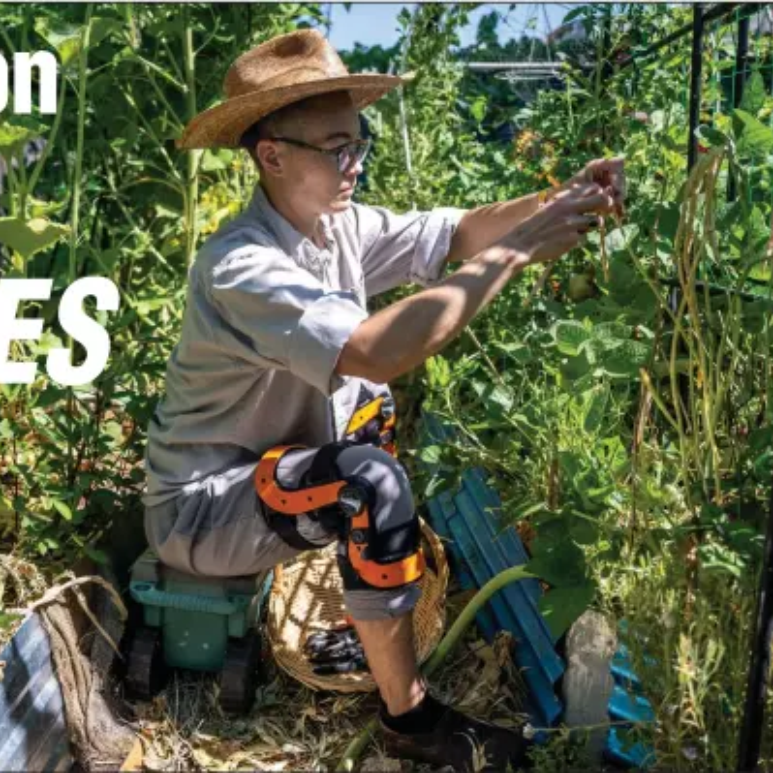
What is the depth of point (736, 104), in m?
2.502
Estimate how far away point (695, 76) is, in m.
2.248
